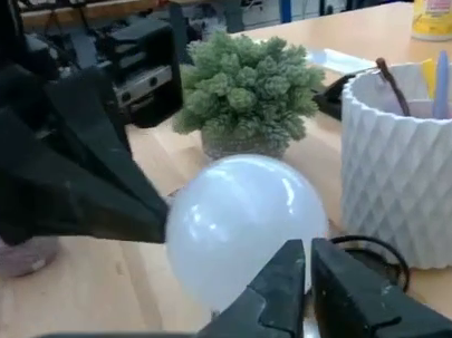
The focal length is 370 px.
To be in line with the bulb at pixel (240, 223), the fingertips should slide 2.2 cm left.
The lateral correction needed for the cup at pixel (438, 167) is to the right.
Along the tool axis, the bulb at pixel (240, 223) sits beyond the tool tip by 1.1 cm.
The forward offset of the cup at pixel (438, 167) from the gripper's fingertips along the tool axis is 10.5 cm.
